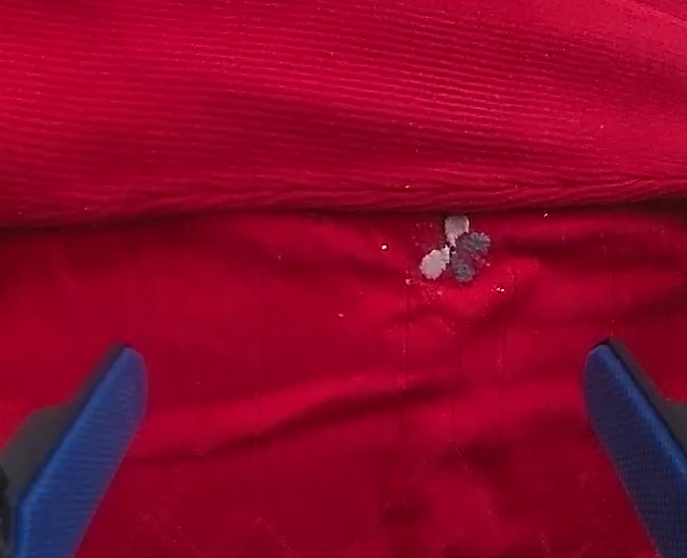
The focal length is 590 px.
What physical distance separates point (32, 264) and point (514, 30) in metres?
0.221

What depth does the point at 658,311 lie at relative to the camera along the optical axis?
0.882 feet

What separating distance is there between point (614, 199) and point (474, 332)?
0.090 metres

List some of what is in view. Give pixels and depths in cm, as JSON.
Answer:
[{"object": "red sweater", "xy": [346, 105], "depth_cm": 21.2}]

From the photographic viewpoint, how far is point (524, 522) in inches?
10.31

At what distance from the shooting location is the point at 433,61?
220 mm

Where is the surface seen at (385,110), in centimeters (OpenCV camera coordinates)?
(1.6, -6.4, 21.6)

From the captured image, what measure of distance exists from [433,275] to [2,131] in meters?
0.179

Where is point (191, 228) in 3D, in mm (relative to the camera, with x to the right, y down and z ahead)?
(-58, -18, 217)

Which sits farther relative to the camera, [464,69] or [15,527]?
[464,69]

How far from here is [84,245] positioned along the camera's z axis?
0.210m

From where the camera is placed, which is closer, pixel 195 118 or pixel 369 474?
pixel 195 118

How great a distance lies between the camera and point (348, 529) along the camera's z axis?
24.3 centimetres

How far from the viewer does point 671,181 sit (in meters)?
0.255

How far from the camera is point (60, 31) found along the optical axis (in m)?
0.193

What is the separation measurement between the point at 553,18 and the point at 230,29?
0.459 feet

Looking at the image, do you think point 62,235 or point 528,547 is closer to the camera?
point 62,235

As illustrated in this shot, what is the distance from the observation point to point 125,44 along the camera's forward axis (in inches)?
7.72
